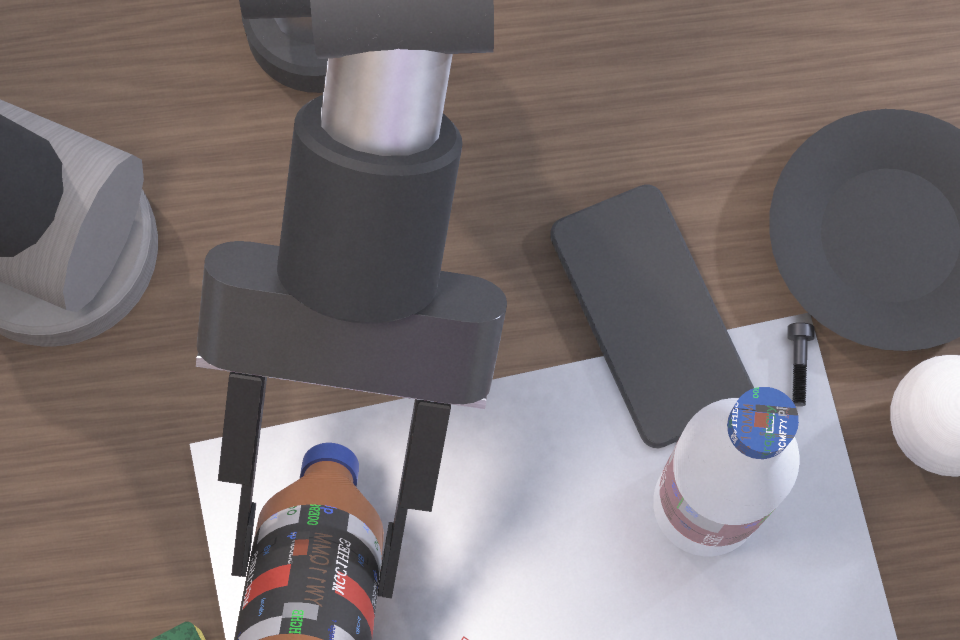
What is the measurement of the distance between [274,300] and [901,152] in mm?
454

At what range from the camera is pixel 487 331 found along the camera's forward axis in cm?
88.5

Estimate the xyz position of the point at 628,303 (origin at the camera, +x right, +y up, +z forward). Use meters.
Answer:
(0.084, 0.009, 1.150)

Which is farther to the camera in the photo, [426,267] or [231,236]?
[231,236]

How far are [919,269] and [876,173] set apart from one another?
0.062 meters

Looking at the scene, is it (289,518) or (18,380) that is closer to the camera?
(289,518)

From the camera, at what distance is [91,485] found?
1132 millimetres

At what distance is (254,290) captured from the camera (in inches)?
34.39

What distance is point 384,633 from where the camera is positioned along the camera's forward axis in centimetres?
111.1

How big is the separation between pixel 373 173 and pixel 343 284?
0.056 m

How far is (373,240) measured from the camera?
2.750ft

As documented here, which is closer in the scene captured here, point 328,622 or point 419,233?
point 419,233

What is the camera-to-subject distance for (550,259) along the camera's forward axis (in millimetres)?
1166

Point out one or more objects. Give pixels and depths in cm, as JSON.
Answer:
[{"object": "bottle", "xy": [728, 472], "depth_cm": 95.8}, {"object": "phone", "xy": [649, 311], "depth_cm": 114.9}]

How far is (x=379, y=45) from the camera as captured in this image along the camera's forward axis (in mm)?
798

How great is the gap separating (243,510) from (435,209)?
0.198m

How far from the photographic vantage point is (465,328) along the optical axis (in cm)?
88.1

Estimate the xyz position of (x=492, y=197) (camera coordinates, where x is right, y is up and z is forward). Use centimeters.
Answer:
(0.7, 7.1, 117.6)
